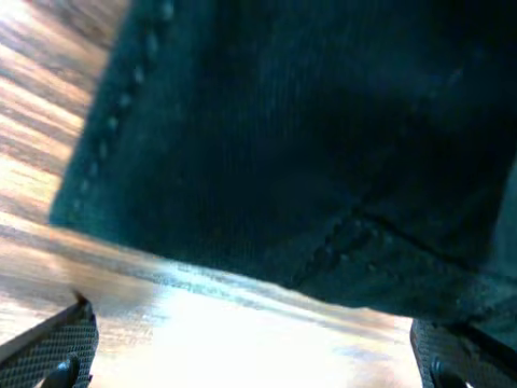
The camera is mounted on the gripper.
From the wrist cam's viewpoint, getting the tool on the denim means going up.
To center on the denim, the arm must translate right.
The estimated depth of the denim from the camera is 6.0 cm.
